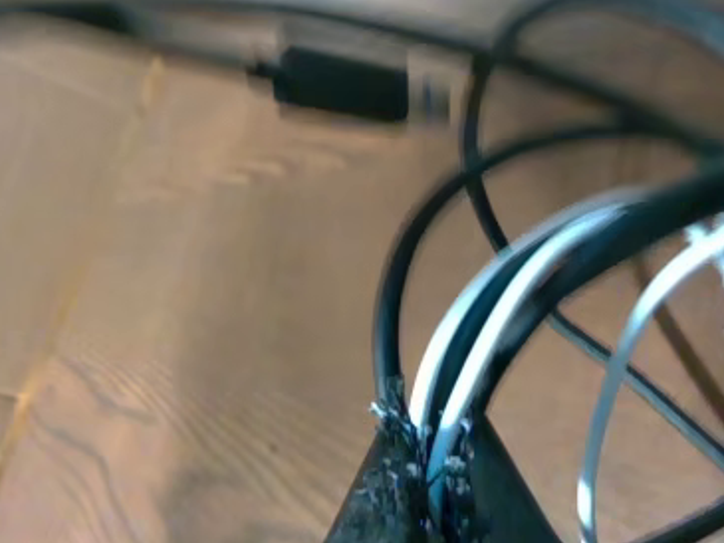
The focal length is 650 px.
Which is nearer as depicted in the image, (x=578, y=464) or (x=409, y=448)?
(x=409, y=448)

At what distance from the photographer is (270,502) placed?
0.32 metres

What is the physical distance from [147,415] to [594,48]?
40.2 cm

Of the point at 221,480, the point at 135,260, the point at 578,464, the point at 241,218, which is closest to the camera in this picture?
the point at 578,464

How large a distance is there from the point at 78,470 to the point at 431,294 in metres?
0.44

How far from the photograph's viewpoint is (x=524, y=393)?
0.702ft

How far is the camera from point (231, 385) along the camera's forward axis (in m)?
0.40

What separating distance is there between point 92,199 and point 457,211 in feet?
2.30

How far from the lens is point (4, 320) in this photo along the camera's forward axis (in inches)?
32.04

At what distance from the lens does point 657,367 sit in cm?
17.8

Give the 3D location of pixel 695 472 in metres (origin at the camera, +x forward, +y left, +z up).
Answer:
(0.161, -0.086, -0.052)

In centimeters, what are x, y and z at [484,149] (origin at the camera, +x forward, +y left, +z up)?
(27.2, -5.3, 5.3)

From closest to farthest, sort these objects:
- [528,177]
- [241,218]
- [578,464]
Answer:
[578,464] < [528,177] < [241,218]

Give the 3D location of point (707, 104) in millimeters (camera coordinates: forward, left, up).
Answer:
(190, -108, 52)

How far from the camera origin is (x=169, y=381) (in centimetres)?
47.7

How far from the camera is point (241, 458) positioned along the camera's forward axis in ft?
1.17

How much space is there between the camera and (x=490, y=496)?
6.9 cm

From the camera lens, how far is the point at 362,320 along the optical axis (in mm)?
306

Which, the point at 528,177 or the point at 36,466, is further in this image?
the point at 36,466

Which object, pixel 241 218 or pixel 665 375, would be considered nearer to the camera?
pixel 665 375

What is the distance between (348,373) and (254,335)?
107 mm

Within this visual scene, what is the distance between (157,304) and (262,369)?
22.1 cm

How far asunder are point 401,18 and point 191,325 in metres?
0.26
